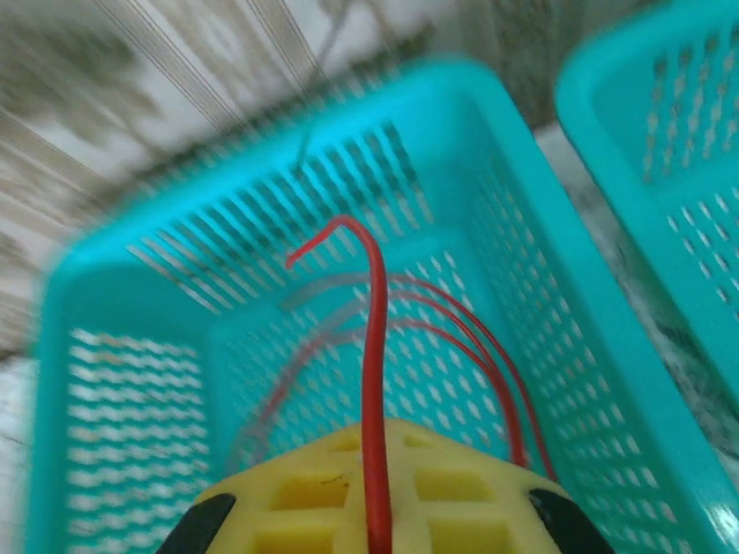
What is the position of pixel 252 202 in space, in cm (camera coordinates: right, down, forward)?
(-6.6, -4.1, 24.7)

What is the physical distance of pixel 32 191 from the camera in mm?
254

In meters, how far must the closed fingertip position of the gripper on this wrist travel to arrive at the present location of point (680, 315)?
0.111

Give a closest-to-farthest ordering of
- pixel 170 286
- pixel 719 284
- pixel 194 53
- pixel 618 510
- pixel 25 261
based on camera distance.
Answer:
pixel 618 510 → pixel 194 53 → pixel 719 284 → pixel 170 286 → pixel 25 261

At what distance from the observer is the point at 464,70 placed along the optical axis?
0.201 metres

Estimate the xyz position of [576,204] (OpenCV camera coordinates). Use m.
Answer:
(0.122, -0.044, 0.270)

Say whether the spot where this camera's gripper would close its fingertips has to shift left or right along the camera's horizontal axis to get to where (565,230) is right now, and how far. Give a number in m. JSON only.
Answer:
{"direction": "right", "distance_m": 0.068}

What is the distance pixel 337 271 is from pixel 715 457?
21.8 cm

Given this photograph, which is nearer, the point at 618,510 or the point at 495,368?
the point at 618,510

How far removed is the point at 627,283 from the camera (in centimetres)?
24.5

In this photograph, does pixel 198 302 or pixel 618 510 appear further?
pixel 198 302

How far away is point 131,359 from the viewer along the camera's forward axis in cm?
26.2

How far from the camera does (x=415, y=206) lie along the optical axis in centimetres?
26.9

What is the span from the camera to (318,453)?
7.6 centimetres

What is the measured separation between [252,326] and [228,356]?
0.026m

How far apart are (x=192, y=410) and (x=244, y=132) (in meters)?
0.175

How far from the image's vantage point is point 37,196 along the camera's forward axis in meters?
0.258

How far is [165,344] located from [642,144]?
0.972 feet

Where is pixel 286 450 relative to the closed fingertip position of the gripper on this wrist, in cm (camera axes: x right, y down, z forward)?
(-5.5, 7.1, 18.0)

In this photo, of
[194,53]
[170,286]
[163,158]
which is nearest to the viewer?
[194,53]

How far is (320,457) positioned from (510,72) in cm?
26.1

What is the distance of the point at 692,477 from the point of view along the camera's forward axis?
12.6 centimetres

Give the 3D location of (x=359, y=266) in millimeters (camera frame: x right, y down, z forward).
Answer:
(-9, -8, 296)

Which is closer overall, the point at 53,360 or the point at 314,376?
the point at 53,360

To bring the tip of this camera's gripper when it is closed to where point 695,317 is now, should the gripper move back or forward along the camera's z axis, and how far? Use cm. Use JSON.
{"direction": "forward", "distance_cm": 4.6}

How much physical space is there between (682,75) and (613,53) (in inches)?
1.71

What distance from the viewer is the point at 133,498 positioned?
0.756ft
